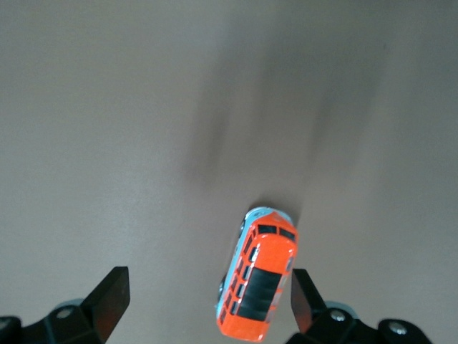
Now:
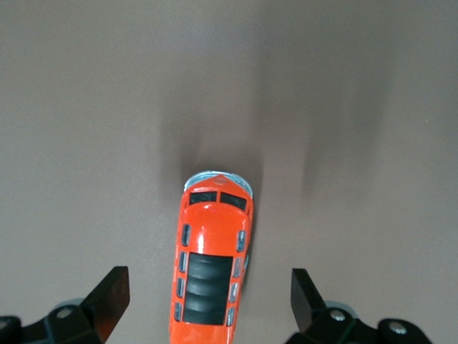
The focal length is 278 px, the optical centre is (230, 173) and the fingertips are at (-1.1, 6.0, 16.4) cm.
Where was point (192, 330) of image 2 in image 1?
[242, 322]
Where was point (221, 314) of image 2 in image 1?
[264, 313]
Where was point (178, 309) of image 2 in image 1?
[234, 306]
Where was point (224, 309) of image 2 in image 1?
[267, 310]
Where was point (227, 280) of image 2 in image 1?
[274, 289]
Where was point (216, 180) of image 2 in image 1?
[274, 217]
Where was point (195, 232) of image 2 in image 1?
[260, 253]
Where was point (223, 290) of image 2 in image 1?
[270, 297]
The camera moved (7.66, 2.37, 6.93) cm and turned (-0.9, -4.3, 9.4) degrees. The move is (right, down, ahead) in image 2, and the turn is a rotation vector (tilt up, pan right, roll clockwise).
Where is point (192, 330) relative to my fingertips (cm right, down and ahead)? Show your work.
Match in image 1: (242, 322)
Lens distortion: small
Without the rotation = (242, 322) rotated by (0.9, 4.3, -9.4) degrees = (287, 312)
Disparity in x = 287 − 192 = 95 px
Pixels from centre = 287 − 230 = 57 px
Depth = (focal length × move right − pixels from centre × move ahead) ÷ disparity = (278 × 7.66 − 57 × 6.93) ÷ 95 = (2129.48 − 395.01) ÷ 95 = 1734.47 ÷ 95 = 18.3 cm
Right of the camera ≈ -2.5 cm
Down from the camera ≈ 10.5 cm
From the fingertips = (right, down, depth) − fingertips = (-2.5, 10.5, 18.3) − (-1.1, 6.0, 16.4) = (-1.4, 4.5, 1.9) cm
Between the fingers? no
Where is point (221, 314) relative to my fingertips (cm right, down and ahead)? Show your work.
Match in image 1: (264, 313)
Lens distortion: small
Without the rotation = (264, 313) rotated by (0.9, 4.3, -9.4) degrees = (307, 300)
Disparity in x = 307 − 221 = 86 px
Pixels from centre = 307 − 230 = 77 px
Depth = (focal length × move right − pixels from centre × move ahead) ÷ disparity = (278 × 7.66 − 77 × 6.93) ÷ 86 = (2129.48 − 533.61) ÷ 86 = 1595.87 ÷ 86 = 18.6 cm
Right of the camera = (x − centre x) × depth ÷ focal length = (221 − 230) × 18.6 ÷ 278 = -0.6 cm
Down from the camera = (y − centre y) × depth ÷ focal length = (314 − 173) × 18.6 ÷ 278 = 9.4 cm
From the fingertips = (right, down, depth) − fingertips = (-0.6, 9.4, 18.6) − (-1.1, 6.0, 16.4) = (0.5, 3.4, 2.2) cm
Between the fingers? no
